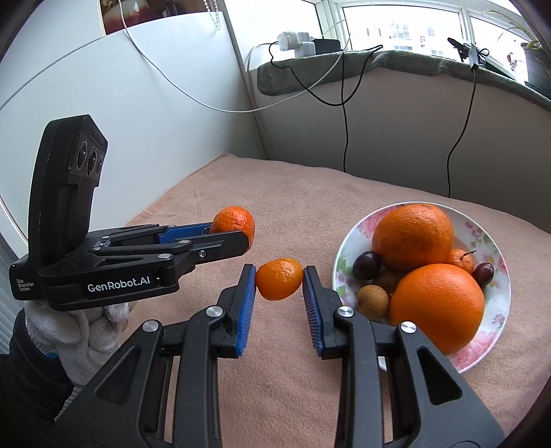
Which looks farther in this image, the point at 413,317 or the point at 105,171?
the point at 105,171

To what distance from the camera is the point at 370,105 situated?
0.337 m

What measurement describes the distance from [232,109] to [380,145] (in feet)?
1.197

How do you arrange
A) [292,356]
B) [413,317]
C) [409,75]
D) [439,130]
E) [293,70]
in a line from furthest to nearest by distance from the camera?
1. [293,70]
2. [439,130]
3. [409,75]
4. [292,356]
5. [413,317]

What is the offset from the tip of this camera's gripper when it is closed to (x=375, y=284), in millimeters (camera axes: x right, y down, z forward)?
(78, 18, 23)

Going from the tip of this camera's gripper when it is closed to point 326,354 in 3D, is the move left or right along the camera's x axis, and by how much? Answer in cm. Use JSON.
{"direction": "right", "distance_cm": 1.7}

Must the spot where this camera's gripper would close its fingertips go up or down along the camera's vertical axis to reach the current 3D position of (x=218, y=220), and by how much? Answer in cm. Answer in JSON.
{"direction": "up", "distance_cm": 3.4}

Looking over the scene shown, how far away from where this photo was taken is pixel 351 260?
0.176 meters

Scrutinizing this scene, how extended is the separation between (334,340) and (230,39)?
2.020ft

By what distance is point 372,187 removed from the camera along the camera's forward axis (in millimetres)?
280

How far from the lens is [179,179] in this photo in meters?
0.429

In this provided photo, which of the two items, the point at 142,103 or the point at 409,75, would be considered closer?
the point at 409,75

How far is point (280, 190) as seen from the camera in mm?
328

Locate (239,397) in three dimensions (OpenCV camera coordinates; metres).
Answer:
(-0.030, 0.143, 0.121)

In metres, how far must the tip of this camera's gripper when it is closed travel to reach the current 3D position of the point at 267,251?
0.112

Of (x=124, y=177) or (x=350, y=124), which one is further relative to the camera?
(x=350, y=124)

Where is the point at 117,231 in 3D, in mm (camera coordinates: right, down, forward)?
(-139, 12, 147)

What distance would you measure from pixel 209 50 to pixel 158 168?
0.304 m

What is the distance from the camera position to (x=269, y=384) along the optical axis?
12.8cm

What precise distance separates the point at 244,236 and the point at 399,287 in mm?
117

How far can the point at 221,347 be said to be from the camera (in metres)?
0.064

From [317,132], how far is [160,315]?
1.507ft

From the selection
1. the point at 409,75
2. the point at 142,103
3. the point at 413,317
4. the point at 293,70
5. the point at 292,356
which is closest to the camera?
the point at 413,317

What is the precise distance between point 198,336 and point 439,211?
178 millimetres

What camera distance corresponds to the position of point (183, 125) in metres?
0.394

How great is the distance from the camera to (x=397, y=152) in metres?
0.359

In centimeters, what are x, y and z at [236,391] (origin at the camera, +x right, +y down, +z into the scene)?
(-3.2, 14.1, 12.6)
